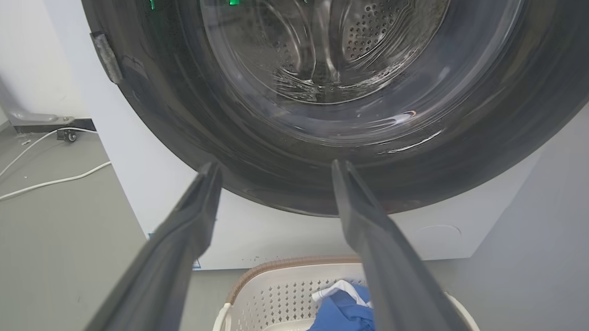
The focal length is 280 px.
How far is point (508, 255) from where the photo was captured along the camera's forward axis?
2.009ft

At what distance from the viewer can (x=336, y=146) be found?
1.173 feet

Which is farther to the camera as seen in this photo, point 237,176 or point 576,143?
point 576,143

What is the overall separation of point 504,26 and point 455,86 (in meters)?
0.077

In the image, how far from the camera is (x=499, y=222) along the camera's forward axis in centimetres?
68.2

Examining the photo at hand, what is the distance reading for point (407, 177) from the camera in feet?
1.175

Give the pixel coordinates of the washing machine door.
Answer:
(497, 96)

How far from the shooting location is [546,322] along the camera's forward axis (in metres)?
0.501

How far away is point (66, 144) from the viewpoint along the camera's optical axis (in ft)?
3.076

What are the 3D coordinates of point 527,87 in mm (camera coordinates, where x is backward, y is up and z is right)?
(-291, 84, 252)

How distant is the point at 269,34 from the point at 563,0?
0.291 meters

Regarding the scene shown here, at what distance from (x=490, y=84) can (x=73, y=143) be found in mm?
1187

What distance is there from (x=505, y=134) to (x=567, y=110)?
62 millimetres

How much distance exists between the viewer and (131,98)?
277 millimetres

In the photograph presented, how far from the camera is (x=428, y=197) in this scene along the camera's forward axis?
36.5cm

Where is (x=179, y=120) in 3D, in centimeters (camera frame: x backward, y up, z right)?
(-30.2, 5.0, -12.8)

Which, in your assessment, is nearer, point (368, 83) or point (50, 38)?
point (368, 83)

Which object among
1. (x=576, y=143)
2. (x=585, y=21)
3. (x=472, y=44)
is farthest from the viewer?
(x=576, y=143)
